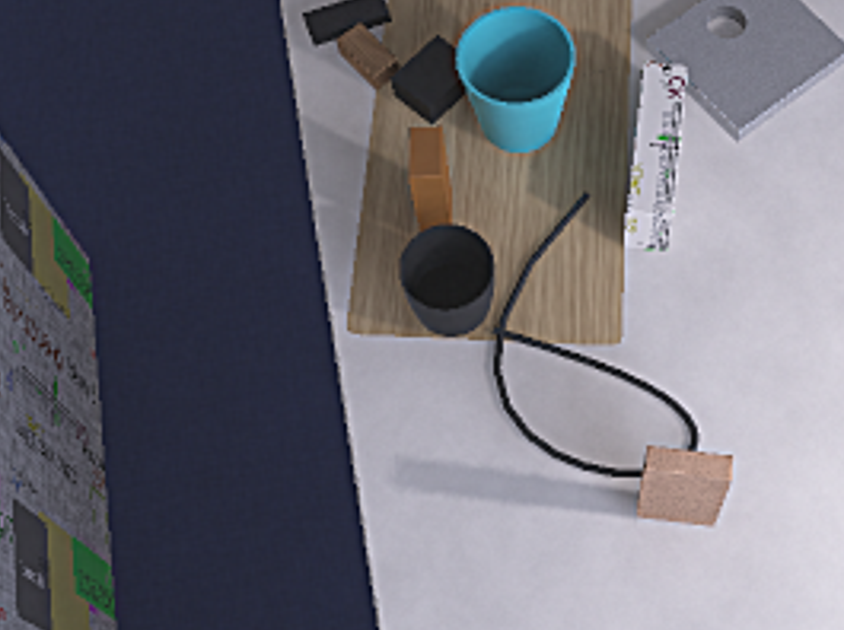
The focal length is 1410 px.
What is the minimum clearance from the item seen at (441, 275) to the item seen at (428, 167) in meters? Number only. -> 0.017
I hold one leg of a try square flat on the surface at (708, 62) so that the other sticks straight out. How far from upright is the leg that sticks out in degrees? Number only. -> 0
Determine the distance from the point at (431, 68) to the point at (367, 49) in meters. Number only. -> 0.056
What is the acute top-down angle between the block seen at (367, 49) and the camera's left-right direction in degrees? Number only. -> 50
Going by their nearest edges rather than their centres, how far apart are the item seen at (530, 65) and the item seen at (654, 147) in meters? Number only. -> 0.053
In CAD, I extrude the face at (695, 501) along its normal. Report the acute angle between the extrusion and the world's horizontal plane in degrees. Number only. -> 0
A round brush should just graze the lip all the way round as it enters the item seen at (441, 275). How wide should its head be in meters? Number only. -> 0.064
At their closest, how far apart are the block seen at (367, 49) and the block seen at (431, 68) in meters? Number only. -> 0.010
